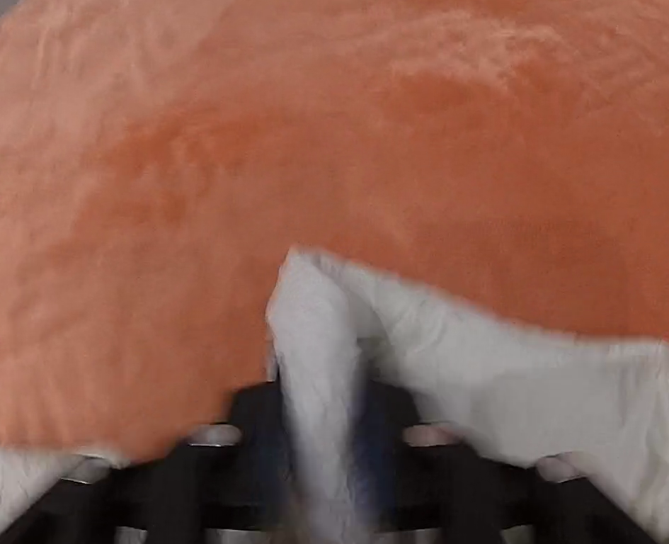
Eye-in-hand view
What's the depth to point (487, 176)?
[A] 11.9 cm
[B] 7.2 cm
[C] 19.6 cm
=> [C] 19.6 cm
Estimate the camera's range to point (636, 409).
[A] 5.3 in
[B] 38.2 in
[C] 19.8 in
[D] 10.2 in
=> [A] 5.3 in
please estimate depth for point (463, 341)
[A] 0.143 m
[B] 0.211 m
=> [A] 0.143 m
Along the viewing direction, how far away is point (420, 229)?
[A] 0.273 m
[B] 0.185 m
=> [B] 0.185 m
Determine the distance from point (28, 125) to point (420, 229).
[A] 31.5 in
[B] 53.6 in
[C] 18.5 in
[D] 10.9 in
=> [D] 10.9 in
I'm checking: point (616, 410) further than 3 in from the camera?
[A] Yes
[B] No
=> [A] Yes
